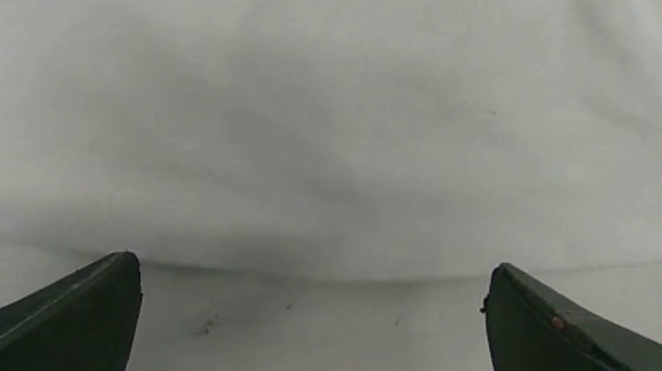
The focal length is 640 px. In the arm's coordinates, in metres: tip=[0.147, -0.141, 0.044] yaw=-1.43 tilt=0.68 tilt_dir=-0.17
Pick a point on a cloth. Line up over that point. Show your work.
Cloth: at (393, 41)
Spot straight below the gripper: (287, 229)
Error right in the picture ~ 0.029 m
Error up in the picture ~ 0.052 m
Picture right, in the arm's axes = (cos(yaw), sin(yaw)) = (cos(-1.43), sin(-1.43)) = (0.140, -0.990)
Picture up, in the arm's axes = (-sin(yaw), cos(yaw)) = (0.990, 0.140)
Move = error right * picture right + error up * picture up = 0.029 * (0.140, -0.990) + 0.052 * (0.990, 0.140) = (0.056, -0.021) m
Goal = tip + move = (0.147, -0.141) + (0.056, -0.021) = (0.203, -0.162) m
Distance to move = sqrt(0.056**2 + (-0.021)**2) = 0.060 m
Lined up to begin with (within 0.02 m)? 0.060 >= 0.02, so no
